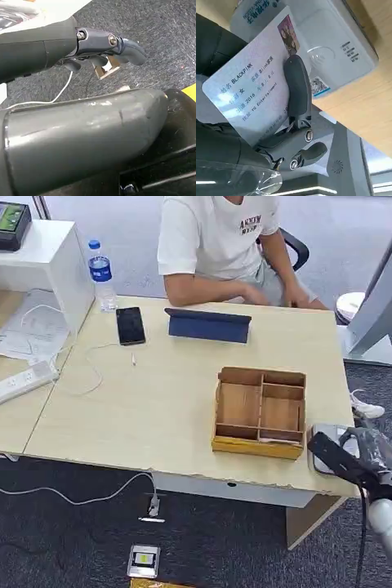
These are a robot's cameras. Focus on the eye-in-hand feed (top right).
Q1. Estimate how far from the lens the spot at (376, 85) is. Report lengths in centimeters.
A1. 22.7

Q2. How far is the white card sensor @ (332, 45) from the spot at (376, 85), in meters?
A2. 0.112

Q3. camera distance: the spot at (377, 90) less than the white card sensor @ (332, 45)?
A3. no

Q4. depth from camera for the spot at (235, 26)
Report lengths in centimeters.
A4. 14.1

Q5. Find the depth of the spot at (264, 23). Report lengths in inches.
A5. 5.4

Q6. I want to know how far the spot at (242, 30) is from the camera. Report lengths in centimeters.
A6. 14.3

